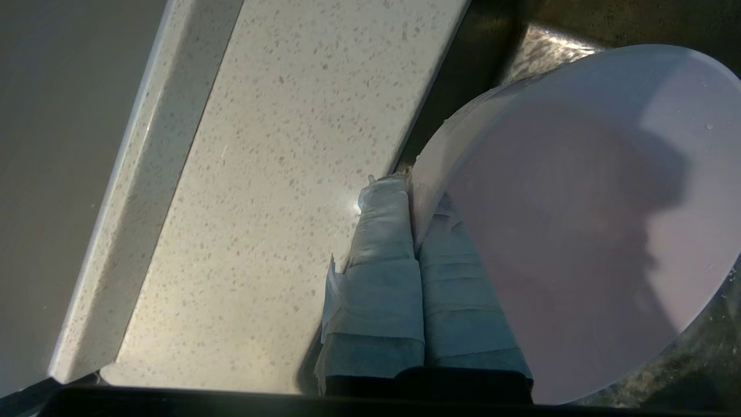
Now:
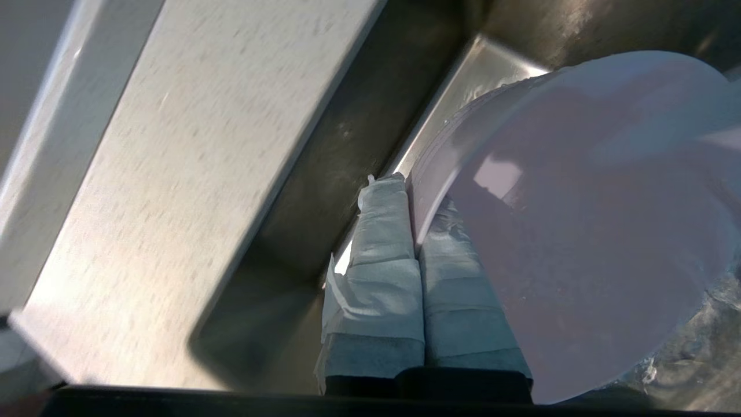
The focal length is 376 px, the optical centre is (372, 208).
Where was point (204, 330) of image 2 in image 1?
[310, 364]
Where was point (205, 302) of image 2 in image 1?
[311, 335]
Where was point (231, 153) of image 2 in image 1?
[323, 175]
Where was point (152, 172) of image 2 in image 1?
[239, 205]
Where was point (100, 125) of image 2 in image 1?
[179, 163]
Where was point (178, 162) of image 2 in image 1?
[266, 191]
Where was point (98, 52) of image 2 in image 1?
[178, 88]
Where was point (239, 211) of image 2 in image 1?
[339, 234]
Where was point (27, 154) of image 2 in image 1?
[116, 202]
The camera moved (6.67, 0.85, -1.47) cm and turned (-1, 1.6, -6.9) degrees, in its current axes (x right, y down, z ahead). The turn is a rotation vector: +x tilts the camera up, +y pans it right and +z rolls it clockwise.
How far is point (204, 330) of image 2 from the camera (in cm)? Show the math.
Same point in image 1: (310, 364)
Lens distortion: small
Without the rotation = (310, 364) rotated by (1, -1.6, 6.9) degrees = (282, 348)
Shift in x = 282 - 204 = 78 px
Pixels from centre = 282 - 372 = -90 px
Depth = (focal length × move right - pixels from centre × move ahead) / shift = (376 × 6.67 - (-90) × (-1.47)) / 78 = (2507.92 - 132.3) / 78 = 2375.62 / 78 = 30.5 cm
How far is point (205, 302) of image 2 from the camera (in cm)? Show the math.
Same point in image 1: (311, 335)
Lens distortion: small
Without the rotation = (311, 335) rotated by (1, -1.6, 6.9) degrees = (286, 320)
Shift in x = 286 - 205 = 81 px
Pixels from centre = 286 - 372 = -86 px
Depth = (focal length × move right - pixels from centre × move ahead) / shift = (376 × 6.67 - (-86) × (-1.47)) / 81 = (2507.92 - 126.42) / 81 = 2381.5 / 81 = 29.4 cm
